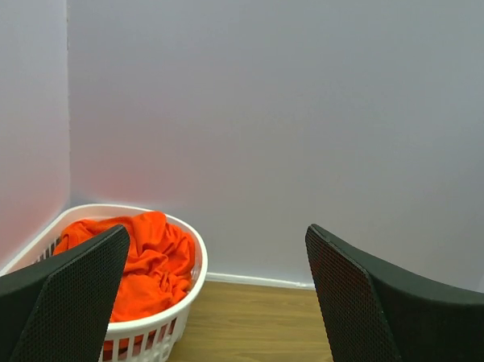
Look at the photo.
The cloth at column 157, row 280 lies ahead of the gripper tips, along the gripper axis, by 14.5 cm.
The side-to-side move that centers the gripper on the cloth at column 157, row 280 is 11.4 cm to the left.
